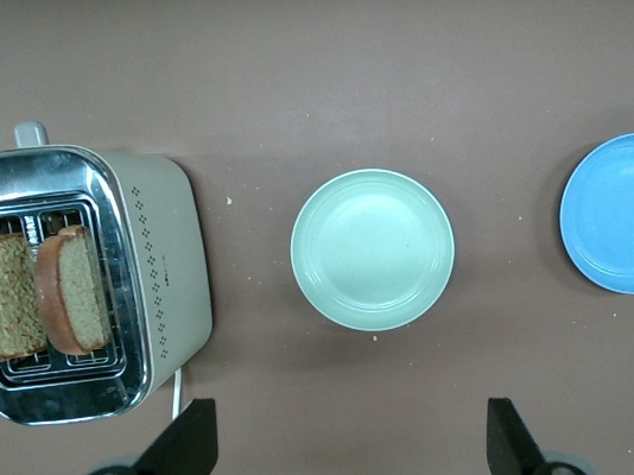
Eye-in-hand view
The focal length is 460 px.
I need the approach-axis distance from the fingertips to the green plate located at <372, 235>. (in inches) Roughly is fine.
It's 16 inches.

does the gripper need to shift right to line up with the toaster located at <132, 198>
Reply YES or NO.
NO

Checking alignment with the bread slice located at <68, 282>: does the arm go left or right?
My answer: left.

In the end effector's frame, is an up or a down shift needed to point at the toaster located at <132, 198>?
You'd move up.

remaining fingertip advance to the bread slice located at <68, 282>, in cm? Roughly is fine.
Roughly 21 centimeters.

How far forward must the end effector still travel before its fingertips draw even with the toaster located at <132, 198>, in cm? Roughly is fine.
About 26 centimeters, forward only.

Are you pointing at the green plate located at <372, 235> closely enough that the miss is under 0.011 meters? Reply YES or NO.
NO

